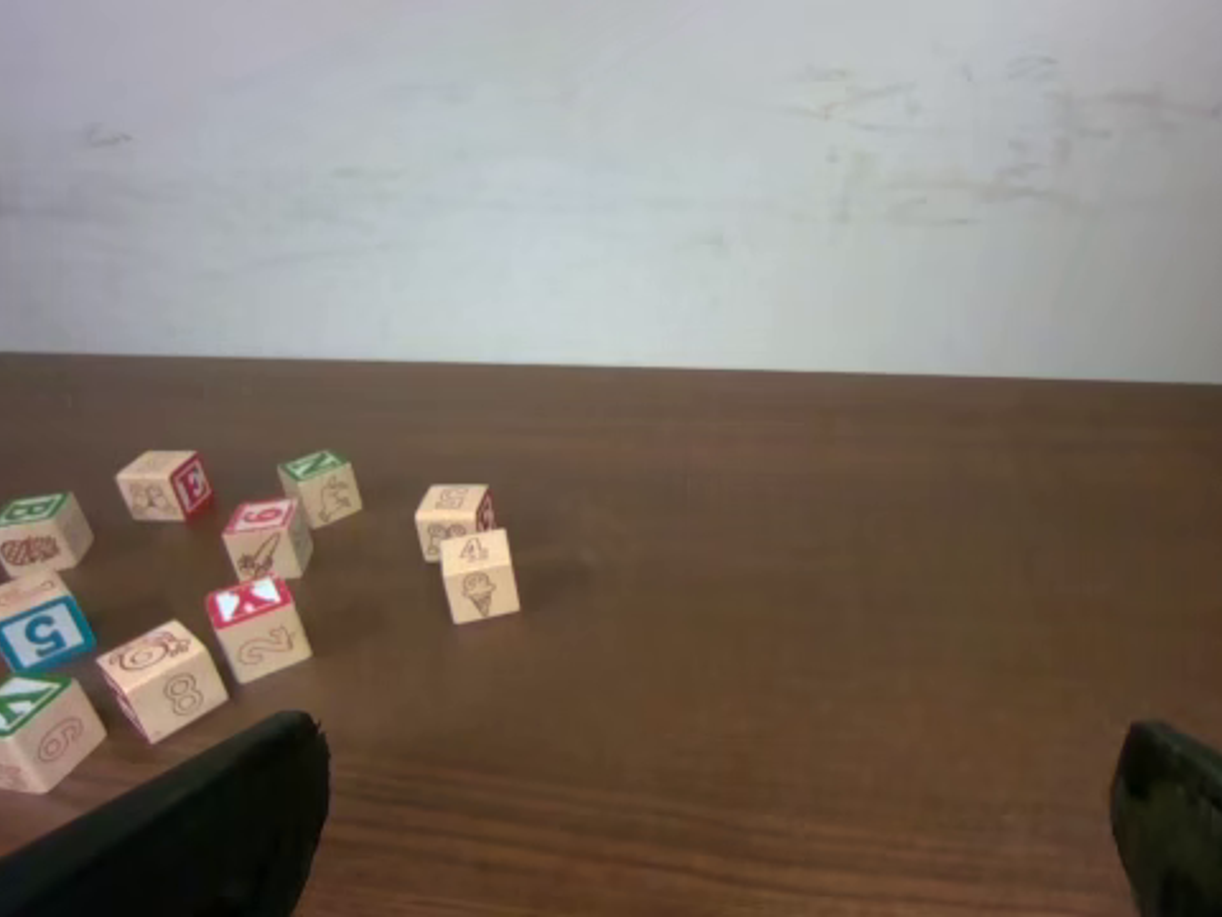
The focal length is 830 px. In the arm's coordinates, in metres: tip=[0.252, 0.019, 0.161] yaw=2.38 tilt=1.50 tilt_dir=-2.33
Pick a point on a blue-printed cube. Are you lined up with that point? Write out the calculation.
Blue-printed cube: pixel (29, 610)
Where the gripper would land if lowered straight down: below the image
Gap right in the image ≈ -0.300 m
Gap up in the image ≈ 0.210 m
Image right, in the arm's axes = (cos(yaw), sin(yaw)) = (cos(2.38), sin(2.38)) = (-0.724, 0.690)
Image up, in the arm's axes = (-sin(yaw), cos(yaw)) = (-0.690, -0.724)
Move = gap right × image right + gap up × image up = -0.300 × (-0.724, 0.690) + 0.210 × (-0.690, -0.724) = (0.072, -0.359) m
Target = tip + move = (0.252, 0.019) + (0.072, -0.359) = (0.324, -0.340) m
Length of the move = √(0.072² + (-0.359)²) = 0.366 m
Lined up (within 0.02 m)? 0.366 ≥ 0.02, so no
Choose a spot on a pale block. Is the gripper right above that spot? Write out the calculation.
Pale block: pixel (24, 734)
Where the gripper would land if lowered straight down: below the image
Gap right in the image ≈ -0.253 m
Gap up in the image ≈ 0.143 m
Image right, in the arm's axes = (cos(yaw), sin(yaw)) = (cos(2.38), sin(2.38)) = (-0.724, 0.690)
Image up, in the arm's axes = (-sin(yaw), cos(yaw)) = (-0.690, -0.724)
Move = gap right × image right + gap up × image up = -0.253 × (-0.724, 0.690) + 0.143 × (-0.690, -0.724) = (0.085, -0.278) m
Target = tip + move = (0.252, 0.019) + (0.085, -0.278) = (0.337, -0.259) m
Length of the move = √(0.085² + (-0.278)²) = 0.291 m
Lined up (within 0.02 m)? 0.291 ≥ 0.02, so no
